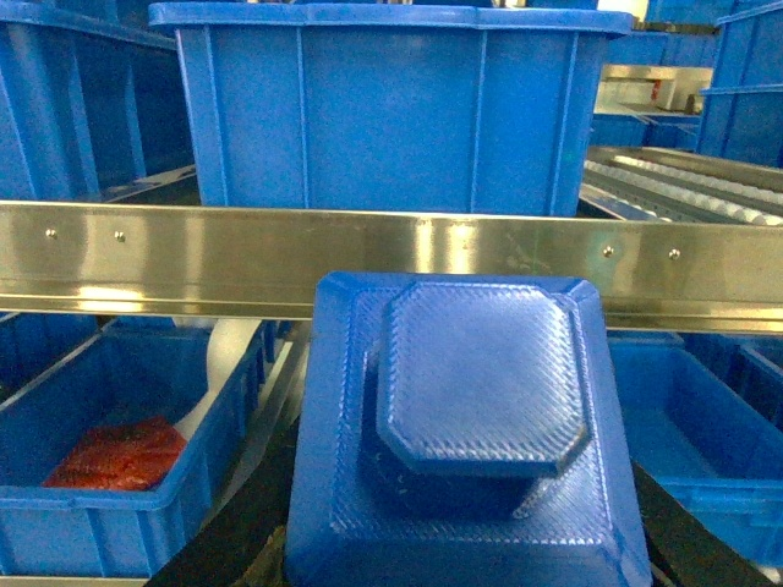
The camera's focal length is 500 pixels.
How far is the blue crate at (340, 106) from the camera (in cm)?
37.5
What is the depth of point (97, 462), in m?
0.86
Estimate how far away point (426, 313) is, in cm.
6.5
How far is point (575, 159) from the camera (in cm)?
38.7
